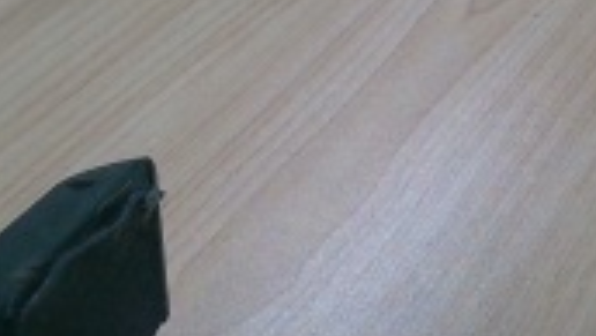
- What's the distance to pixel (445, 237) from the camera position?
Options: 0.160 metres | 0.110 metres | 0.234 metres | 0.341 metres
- 0.160 metres
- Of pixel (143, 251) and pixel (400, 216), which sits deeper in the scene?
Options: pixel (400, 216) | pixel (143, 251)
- pixel (400, 216)
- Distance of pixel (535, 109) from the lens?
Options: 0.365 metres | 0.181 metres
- 0.181 metres
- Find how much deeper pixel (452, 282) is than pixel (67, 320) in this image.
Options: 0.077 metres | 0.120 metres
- 0.077 metres
